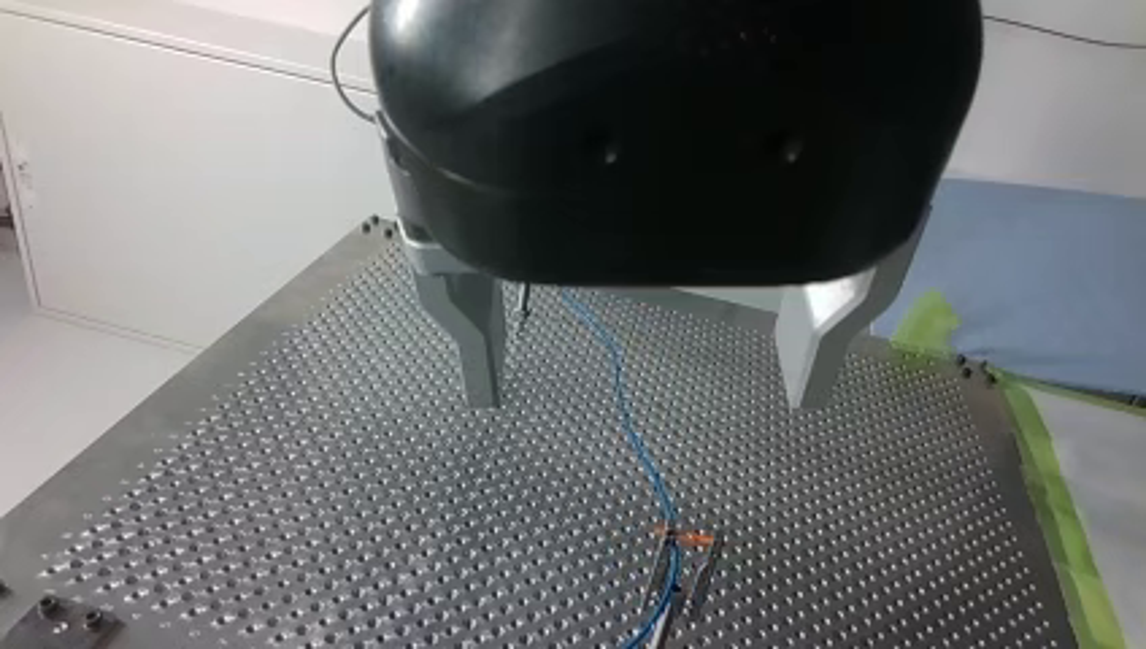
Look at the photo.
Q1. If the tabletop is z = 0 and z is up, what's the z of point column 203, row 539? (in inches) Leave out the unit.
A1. 0.0

